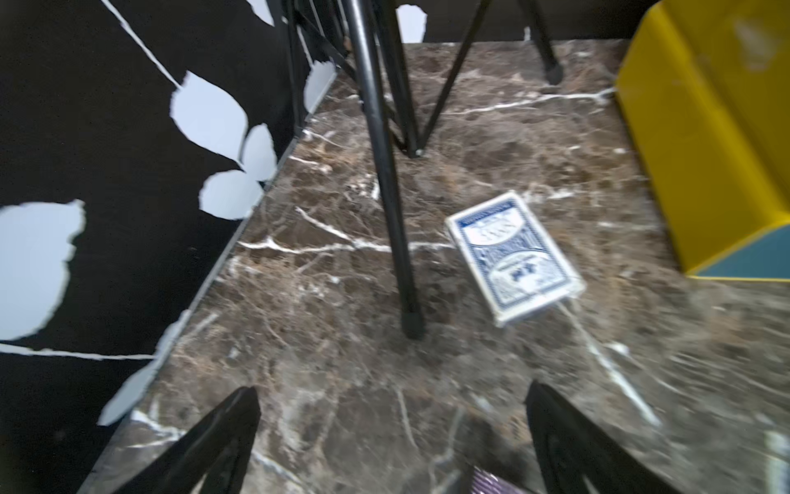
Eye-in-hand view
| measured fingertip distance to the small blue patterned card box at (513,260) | 6.2 inches. |
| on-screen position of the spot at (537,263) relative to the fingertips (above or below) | Above. |
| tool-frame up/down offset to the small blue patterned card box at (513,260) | 0.9 inches down. |
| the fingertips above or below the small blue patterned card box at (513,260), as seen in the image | Below. |
